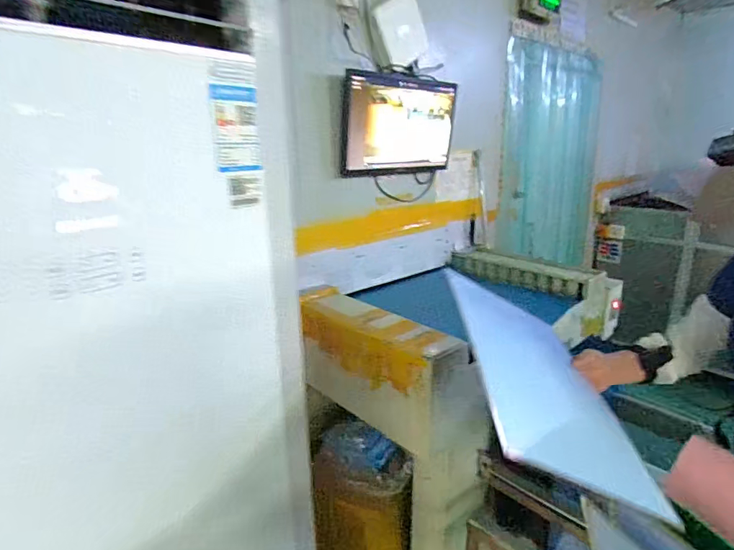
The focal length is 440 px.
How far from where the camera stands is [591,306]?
152.0cm

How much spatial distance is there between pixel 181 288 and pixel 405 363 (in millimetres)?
556

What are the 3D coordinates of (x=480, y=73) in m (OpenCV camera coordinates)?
(0.472, -0.843, 1.812)

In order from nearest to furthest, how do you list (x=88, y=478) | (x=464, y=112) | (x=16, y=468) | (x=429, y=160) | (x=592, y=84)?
(x=16, y=468) < (x=88, y=478) < (x=429, y=160) < (x=464, y=112) < (x=592, y=84)

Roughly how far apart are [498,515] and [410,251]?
91.9 centimetres

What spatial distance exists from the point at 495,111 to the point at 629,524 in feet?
5.436

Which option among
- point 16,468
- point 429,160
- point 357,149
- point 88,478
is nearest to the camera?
point 16,468

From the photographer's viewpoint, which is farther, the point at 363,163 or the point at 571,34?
the point at 571,34

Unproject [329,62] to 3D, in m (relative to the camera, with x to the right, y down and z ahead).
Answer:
(-0.104, -0.592, 1.226)

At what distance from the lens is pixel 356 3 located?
1211 millimetres

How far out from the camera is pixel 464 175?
68.94 inches

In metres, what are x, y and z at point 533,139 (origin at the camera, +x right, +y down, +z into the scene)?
(0.791, -0.645, 2.055)

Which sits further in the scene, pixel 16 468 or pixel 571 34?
pixel 571 34

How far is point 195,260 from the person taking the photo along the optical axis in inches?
24.10

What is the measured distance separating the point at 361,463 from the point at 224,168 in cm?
99.6

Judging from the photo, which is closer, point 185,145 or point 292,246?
point 185,145

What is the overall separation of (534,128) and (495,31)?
0.487 meters

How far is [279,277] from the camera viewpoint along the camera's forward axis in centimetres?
70.1

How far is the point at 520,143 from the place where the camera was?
199.4 centimetres

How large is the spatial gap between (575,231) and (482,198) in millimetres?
1151

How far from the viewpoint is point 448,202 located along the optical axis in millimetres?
1733

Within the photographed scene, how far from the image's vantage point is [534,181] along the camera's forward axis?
216.7cm

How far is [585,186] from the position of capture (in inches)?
100.70
